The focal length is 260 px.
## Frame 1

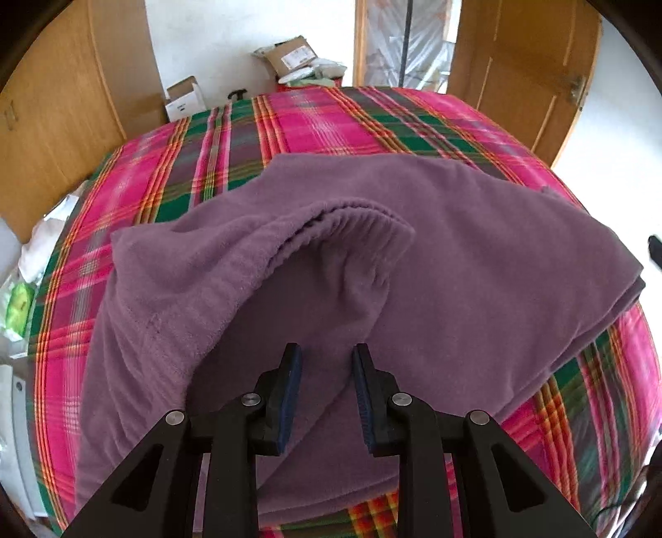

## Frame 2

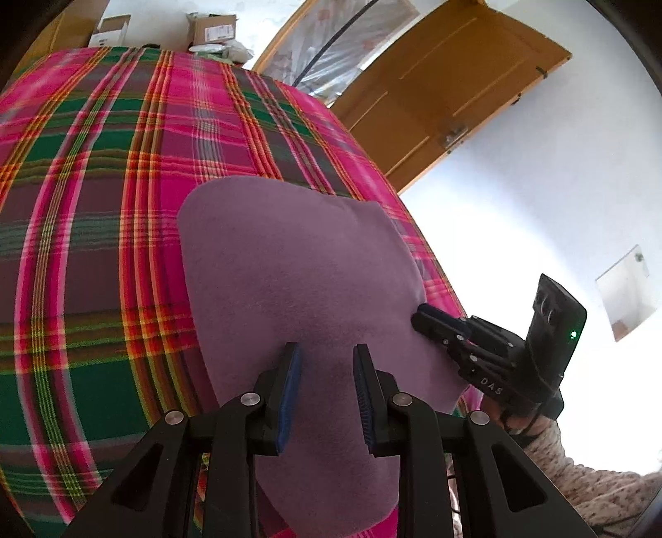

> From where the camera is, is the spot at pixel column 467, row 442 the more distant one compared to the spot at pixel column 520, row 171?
No
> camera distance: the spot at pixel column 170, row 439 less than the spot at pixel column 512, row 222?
Yes
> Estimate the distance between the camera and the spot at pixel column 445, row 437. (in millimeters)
Roughly 65 mm
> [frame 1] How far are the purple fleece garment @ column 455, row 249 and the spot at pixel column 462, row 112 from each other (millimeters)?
Roughly 399 mm
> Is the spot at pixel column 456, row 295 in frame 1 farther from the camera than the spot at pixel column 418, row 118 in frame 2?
No
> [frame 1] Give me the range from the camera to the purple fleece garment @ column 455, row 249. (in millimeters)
Roughly 145 mm
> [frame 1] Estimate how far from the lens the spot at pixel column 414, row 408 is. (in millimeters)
Roughly 72 mm
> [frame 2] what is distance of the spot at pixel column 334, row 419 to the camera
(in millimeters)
Roughly 119 mm
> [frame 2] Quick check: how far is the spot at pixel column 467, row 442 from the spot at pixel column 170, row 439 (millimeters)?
Roughly 92 mm
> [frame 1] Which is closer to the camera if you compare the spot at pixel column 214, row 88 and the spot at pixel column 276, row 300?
The spot at pixel column 276, row 300
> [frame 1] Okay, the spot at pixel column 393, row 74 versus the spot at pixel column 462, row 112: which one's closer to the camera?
The spot at pixel column 462, row 112
